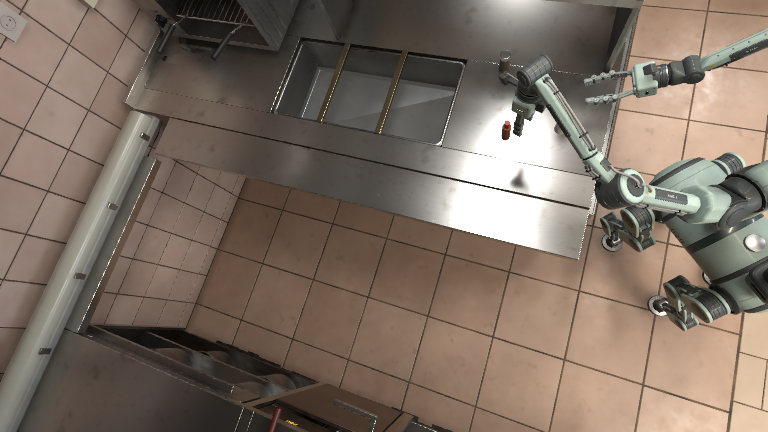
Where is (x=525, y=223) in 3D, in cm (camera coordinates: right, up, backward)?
(42.9, -2.3, -126.8)

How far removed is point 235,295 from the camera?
2406 mm

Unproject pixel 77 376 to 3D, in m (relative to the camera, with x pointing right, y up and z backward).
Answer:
(-1.091, -0.571, -1.490)

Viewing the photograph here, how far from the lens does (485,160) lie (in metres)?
1.350

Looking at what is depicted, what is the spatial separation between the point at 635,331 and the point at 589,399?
14.83 inches

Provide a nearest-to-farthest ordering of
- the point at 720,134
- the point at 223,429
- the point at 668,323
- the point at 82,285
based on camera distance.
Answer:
1. the point at 223,429
2. the point at 82,285
3. the point at 668,323
4. the point at 720,134

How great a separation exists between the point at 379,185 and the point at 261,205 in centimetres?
134.0

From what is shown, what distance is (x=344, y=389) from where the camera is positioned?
213.2cm

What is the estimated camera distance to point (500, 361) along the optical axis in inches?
79.24

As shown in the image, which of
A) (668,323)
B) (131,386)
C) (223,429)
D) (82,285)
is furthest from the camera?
(668,323)

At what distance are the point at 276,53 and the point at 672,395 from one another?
2216 millimetres

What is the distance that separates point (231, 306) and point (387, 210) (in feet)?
4.755

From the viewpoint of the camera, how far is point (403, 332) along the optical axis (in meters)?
2.147

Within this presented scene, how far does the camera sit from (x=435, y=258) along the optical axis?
7.272 ft

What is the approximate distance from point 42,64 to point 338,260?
1492 millimetres

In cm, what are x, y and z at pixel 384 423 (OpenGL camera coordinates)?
(0.2, -81.8, -165.0)

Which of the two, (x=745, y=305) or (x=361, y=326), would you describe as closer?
(x=745, y=305)

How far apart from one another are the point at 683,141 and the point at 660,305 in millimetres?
857

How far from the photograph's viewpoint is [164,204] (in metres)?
2.052

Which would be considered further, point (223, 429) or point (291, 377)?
point (291, 377)

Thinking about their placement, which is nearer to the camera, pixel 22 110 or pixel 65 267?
pixel 22 110

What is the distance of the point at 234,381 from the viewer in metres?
1.846

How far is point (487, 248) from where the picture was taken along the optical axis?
217.2 cm
